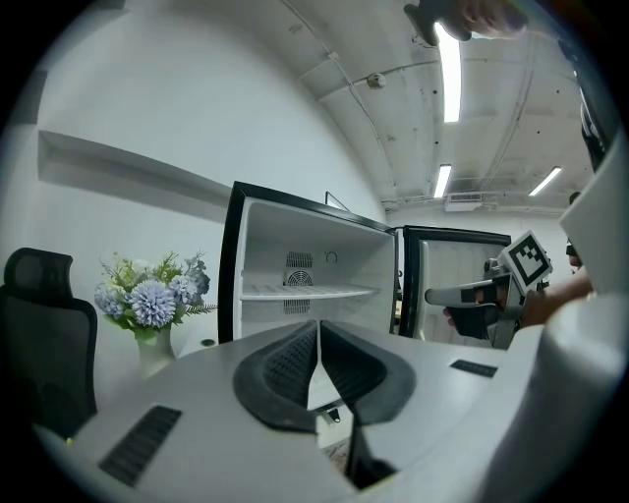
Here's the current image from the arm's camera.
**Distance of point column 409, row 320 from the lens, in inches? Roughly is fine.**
12

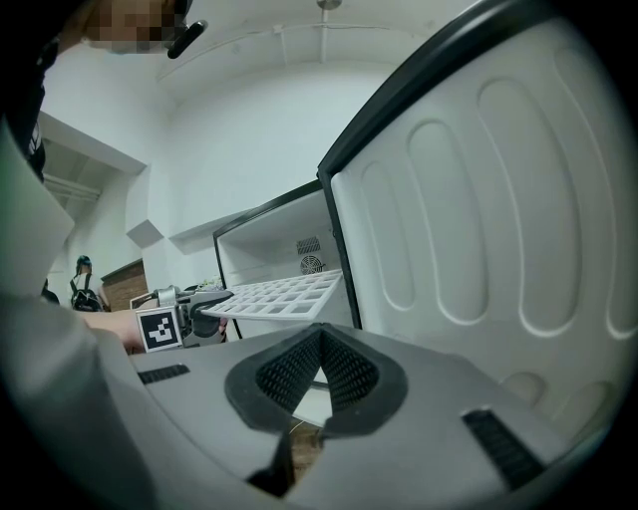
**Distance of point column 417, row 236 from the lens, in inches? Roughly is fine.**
4

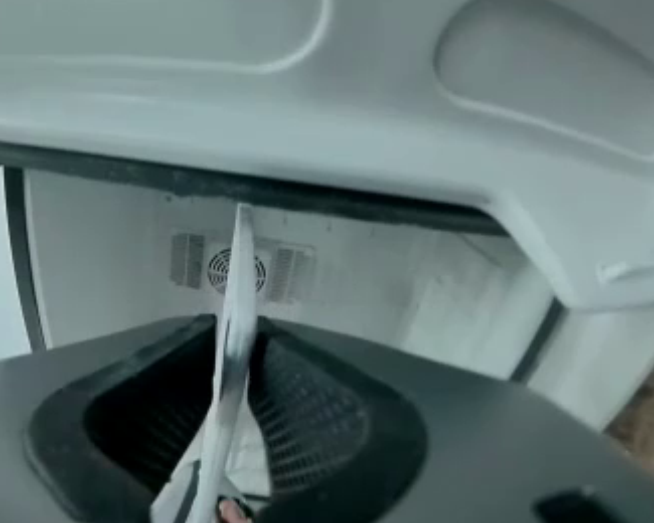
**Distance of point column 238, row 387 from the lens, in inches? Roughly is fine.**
4

